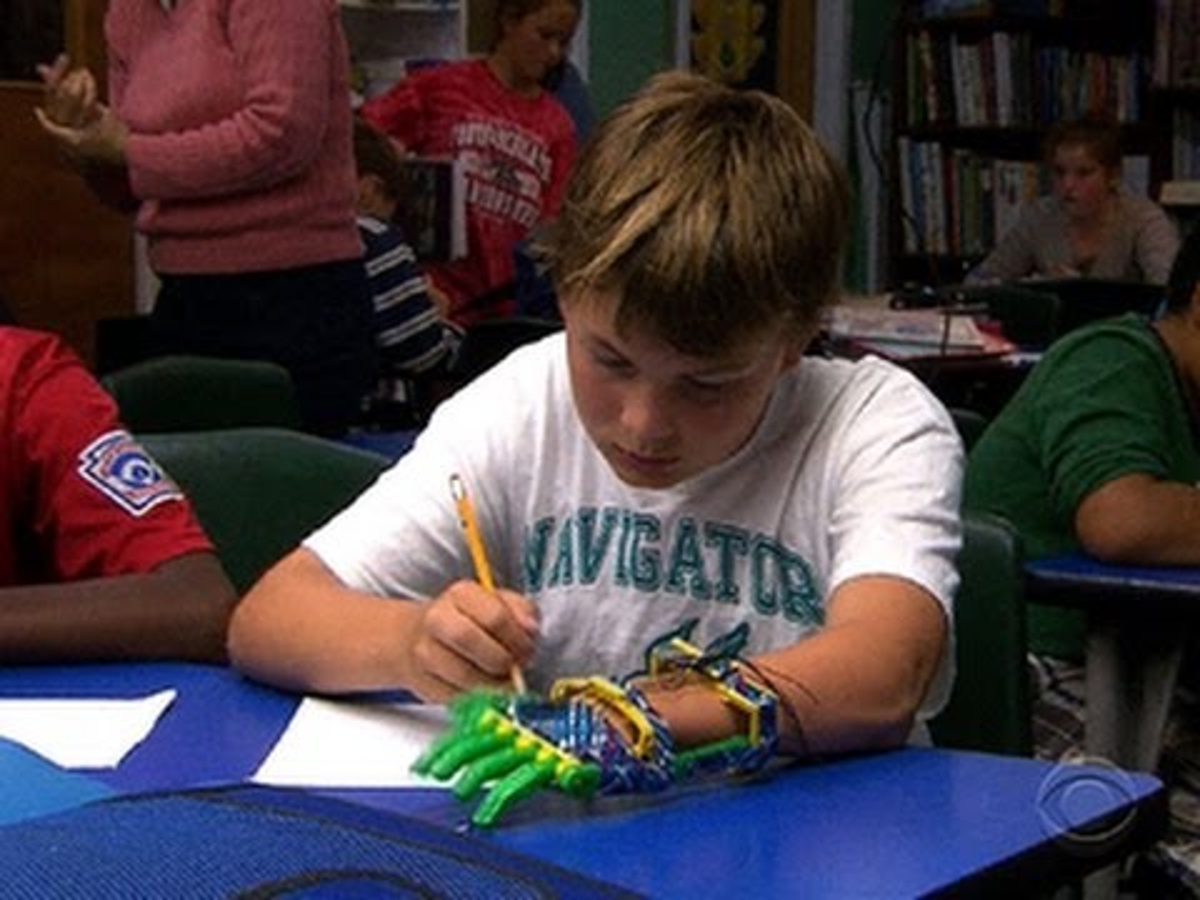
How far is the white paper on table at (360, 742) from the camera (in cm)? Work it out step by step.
Edge pixels: (254, 774), (444, 785)
Actual span ≈ 11.6 cm
Span in pixels = √((444 - 254)² + (785 - 774)²) = 190 px
Focal length ≈ 2000 px
Distance = focal length · actual span / span in pixels = 2000 · 11.6 / 190 = 122.1 cm
